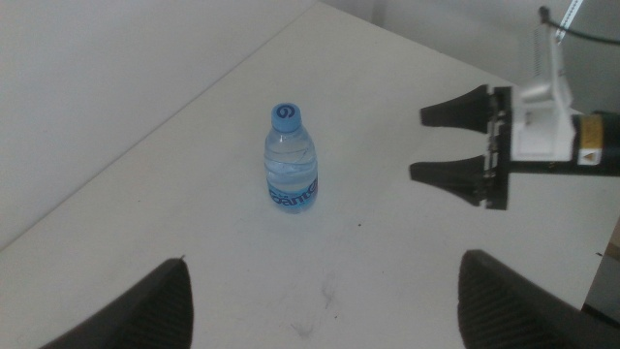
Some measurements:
gripper aperture needed for the bottle at (290, 159) (inches)? Digits only.

2.5

